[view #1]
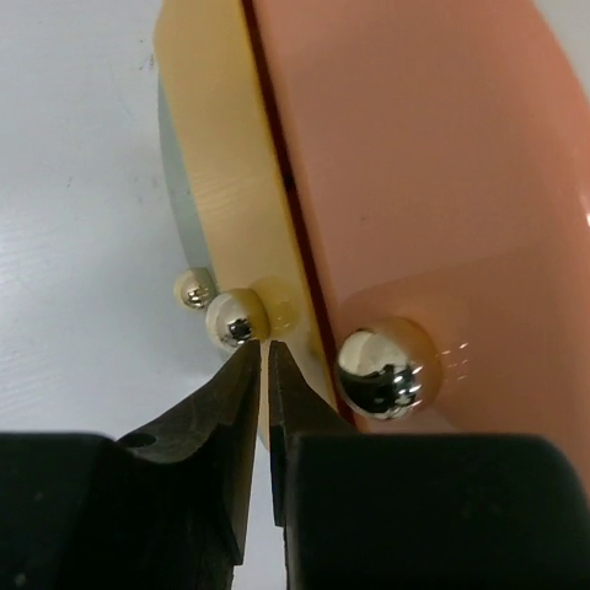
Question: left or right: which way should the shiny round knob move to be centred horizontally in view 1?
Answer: Left

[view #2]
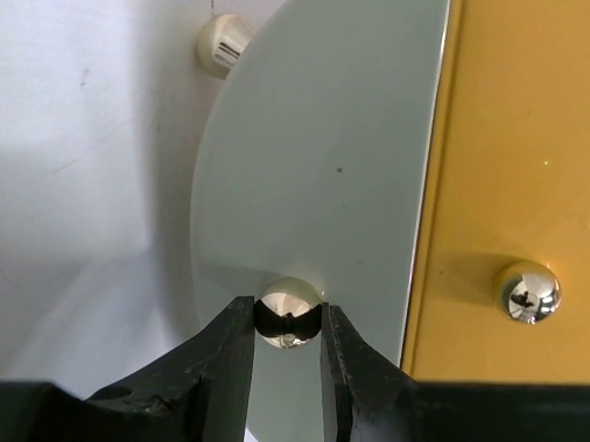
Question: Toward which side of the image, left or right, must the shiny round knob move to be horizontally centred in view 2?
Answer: Left

